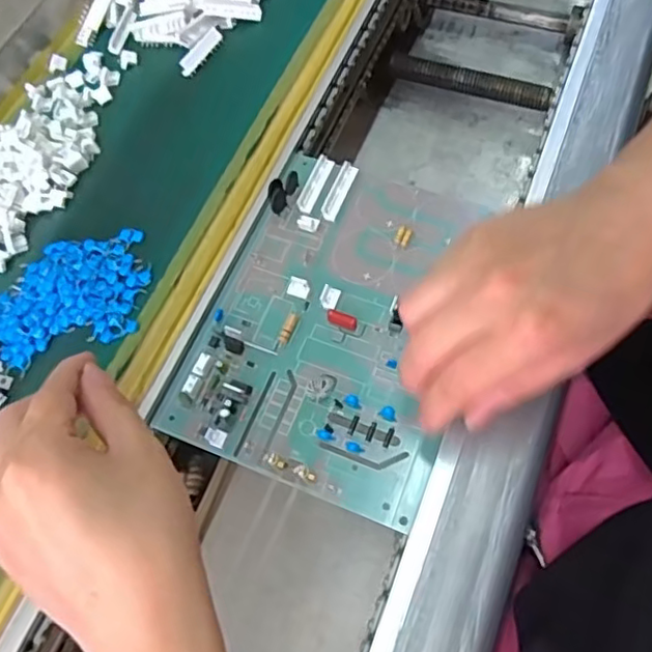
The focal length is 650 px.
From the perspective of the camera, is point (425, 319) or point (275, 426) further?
point (275, 426)

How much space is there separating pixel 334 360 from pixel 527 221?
0.132 metres

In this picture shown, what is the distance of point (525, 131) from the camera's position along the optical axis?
0.518 m

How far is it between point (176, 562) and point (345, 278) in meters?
0.183

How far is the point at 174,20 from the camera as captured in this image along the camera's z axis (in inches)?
17.28

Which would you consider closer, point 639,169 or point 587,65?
point 639,169

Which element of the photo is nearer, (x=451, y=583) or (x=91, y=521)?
(x=91, y=521)

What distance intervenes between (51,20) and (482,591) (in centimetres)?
47.1

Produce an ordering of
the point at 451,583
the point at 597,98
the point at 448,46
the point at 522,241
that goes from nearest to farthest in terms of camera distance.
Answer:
the point at 522,241, the point at 451,583, the point at 597,98, the point at 448,46

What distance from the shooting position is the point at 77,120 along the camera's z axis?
0.424 meters

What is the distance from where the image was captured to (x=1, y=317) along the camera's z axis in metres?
0.372

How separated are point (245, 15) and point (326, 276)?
8.22 inches

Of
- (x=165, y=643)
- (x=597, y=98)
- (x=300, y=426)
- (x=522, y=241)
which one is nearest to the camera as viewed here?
(x=165, y=643)

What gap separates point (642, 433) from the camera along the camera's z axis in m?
0.400

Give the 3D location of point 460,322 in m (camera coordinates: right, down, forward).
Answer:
(0.055, -0.002, 0.264)

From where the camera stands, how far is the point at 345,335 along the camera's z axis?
362 mm

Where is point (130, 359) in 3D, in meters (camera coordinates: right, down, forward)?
(-0.105, 0.017, 0.359)

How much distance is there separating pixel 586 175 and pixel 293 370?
7.97 inches

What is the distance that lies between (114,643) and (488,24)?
1.777 feet

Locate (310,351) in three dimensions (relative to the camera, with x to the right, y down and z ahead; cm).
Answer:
(-0.8, 1.3, 36.0)

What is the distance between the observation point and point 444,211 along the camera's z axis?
1.269 feet

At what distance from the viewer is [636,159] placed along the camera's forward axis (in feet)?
0.916

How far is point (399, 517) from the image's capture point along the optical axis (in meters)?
0.323
